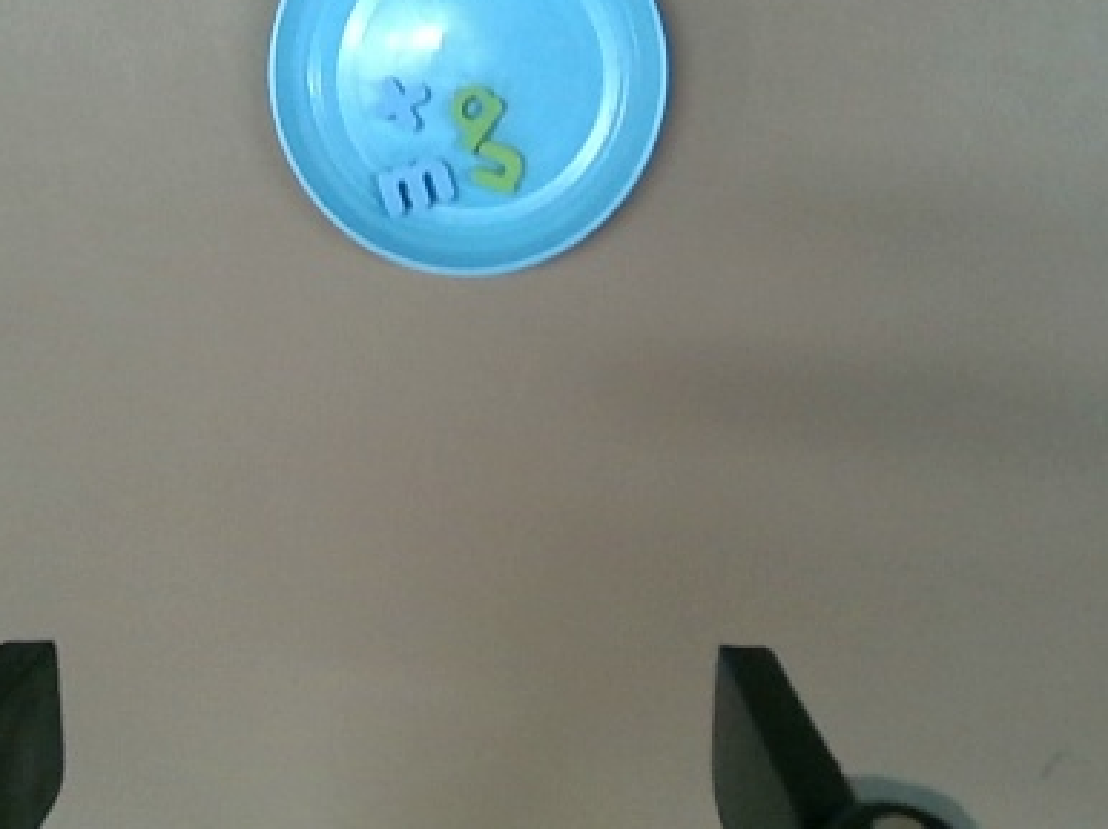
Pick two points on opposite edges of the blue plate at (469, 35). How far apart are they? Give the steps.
True span: about 19.9 cm
Edge pixels: (271, 73), (667, 73)
Span in the image = 667 - 271 = 396 px
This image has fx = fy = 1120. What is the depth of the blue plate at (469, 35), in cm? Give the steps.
Depth = focal length * true span / span in the image = 1120 * 19.9 / 396 = 56.3 cm
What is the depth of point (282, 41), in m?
0.560
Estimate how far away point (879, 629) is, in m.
0.618
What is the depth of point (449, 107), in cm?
57.6
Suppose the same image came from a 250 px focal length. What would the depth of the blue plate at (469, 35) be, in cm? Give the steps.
Depth = focal length * true span / span in the image = 250 * 19.9 / 396 = 12.6 cm
